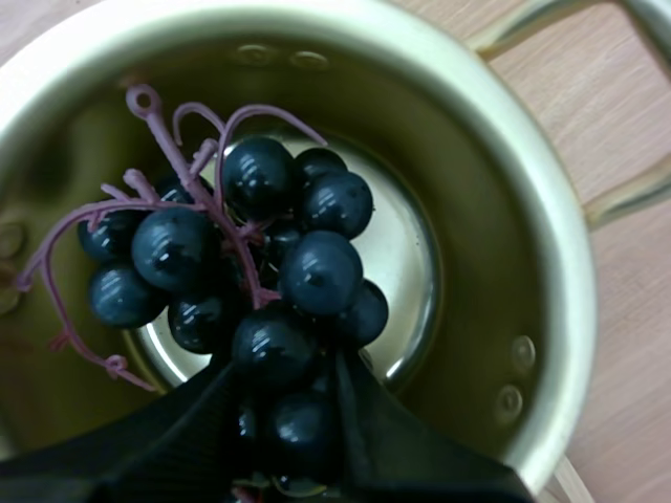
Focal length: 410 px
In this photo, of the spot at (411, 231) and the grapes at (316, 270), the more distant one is the spot at (411, 231).
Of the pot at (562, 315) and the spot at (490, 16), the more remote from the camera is the spot at (490, 16).
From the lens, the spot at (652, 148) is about 164 millimeters away.
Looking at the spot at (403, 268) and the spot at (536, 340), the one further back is the spot at (403, 268).
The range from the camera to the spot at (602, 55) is 158 millimeters.
